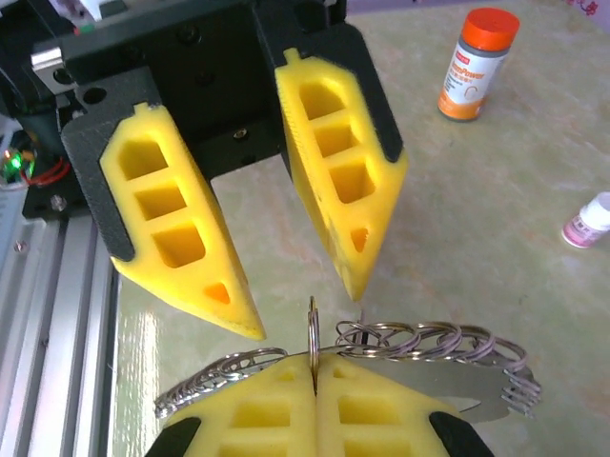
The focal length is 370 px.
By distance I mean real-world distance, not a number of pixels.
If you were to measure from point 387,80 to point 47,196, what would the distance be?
0.416 m

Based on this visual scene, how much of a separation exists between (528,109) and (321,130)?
46.9 centimetres

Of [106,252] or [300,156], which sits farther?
[106,252]

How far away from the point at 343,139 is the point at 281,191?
0.911ft

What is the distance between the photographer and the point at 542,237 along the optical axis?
0.350 metres

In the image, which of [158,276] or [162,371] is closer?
[158,276]

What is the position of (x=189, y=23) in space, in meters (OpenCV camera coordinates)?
(-0.033, -0.057, 0.102)

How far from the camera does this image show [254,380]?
0.077 m

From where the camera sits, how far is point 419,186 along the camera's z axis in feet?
1.261

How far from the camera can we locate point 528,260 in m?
0.336

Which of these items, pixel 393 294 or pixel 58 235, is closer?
pixel 393 294

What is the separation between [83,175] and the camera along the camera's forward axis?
0.299 ft

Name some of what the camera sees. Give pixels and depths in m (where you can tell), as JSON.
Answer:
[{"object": "keyring", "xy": [314, 328]}, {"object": "tabletop", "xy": [457, 219], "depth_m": 0.361}]

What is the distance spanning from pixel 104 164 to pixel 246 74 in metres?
0.055

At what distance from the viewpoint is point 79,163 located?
9.2 centimetres

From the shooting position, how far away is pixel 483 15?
0.371m

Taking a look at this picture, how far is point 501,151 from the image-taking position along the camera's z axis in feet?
1.363

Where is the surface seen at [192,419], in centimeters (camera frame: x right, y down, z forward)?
(-2.0, 3.3, 6.4)
